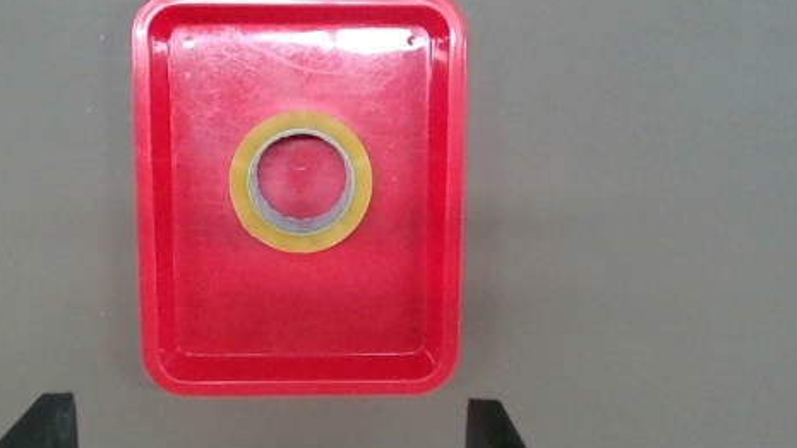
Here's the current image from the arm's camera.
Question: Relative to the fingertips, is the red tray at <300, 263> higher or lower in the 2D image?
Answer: higher

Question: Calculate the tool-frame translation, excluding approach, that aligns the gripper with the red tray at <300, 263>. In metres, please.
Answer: left: 0.003 metres, down: 0.065 metres

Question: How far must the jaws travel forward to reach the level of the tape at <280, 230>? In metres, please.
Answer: 0.352 metres

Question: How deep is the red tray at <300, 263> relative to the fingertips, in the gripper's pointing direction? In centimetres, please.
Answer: 40.4 centimetres

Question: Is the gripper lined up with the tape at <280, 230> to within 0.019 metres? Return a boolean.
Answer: false

